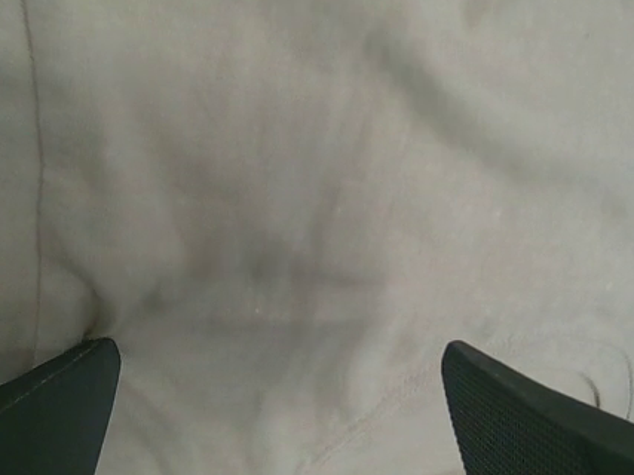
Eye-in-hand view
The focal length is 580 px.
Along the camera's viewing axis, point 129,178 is 12.7 centimeters out.
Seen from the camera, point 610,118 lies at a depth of 18.2 centimeters.
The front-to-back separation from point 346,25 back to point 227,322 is 2.6 centimeters.
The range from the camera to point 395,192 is 16.1 centimeters.
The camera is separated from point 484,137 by 16.5 centimeters.
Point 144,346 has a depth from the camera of 15.1 centimeters.
